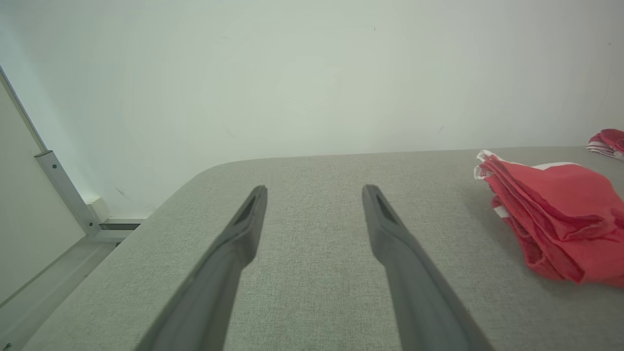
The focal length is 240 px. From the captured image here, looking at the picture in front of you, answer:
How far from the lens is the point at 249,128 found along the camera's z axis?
68.5 cm

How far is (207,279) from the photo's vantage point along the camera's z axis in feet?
0.212

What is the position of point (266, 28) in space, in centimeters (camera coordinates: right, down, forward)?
(-11.1, -38.1, 56.6)

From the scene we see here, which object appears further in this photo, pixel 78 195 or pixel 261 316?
pixel 78 195

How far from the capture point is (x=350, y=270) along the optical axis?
0.246 metres

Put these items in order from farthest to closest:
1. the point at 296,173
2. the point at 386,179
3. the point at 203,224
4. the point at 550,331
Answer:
the point at 296,173 → the point at 386,179 → the point at 203,224 → the point at 550,331

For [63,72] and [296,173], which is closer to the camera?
[296,173]

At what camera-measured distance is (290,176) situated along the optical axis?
1.429 feet

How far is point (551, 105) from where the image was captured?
0.590 meters

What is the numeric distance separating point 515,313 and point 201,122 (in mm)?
761

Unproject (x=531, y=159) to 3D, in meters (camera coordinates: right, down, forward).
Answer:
(0.396, -0.048, 0.415)

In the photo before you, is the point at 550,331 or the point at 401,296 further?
the point at 550,331

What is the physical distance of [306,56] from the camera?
58.9cm

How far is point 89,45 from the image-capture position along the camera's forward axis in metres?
0.615

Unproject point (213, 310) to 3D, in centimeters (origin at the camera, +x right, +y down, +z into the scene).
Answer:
(-2.6, 3.3, 6.1)

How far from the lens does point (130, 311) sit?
23.3 centimetres

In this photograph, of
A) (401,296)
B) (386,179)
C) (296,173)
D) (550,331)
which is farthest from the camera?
(296,173)

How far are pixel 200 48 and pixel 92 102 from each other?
40.3cm

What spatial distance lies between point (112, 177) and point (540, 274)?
109.9cm

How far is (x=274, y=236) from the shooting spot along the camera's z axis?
0.297 metres

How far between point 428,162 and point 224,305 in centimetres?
43.9

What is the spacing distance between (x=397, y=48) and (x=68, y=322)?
741 mm

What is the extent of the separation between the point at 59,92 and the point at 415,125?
106.6 centimetres
